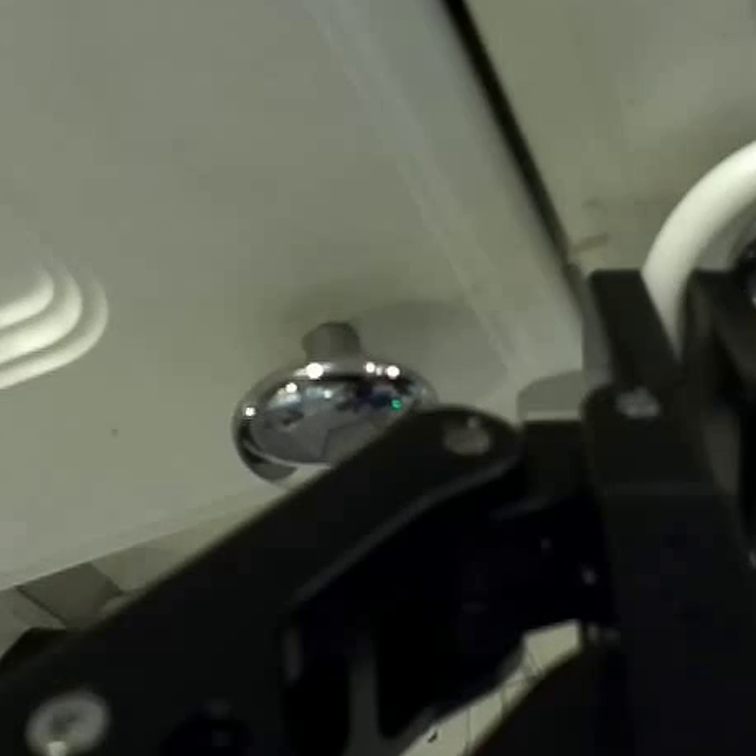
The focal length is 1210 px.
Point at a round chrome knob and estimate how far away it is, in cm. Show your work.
Position in the image: (321, 408)
Edge pixels: (238, 450), (382, 360)
Apparent size = sqrt((382 - 238)^2 + (450 - 360)^2) = 170 px
Actual size: about 2.5 cm
Distance = focal length * actual size / apparent size = 1210 * 2.5 / 170 = 17.8 cm
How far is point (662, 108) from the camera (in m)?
0.170
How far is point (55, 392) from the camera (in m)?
0.188
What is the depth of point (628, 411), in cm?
12.5
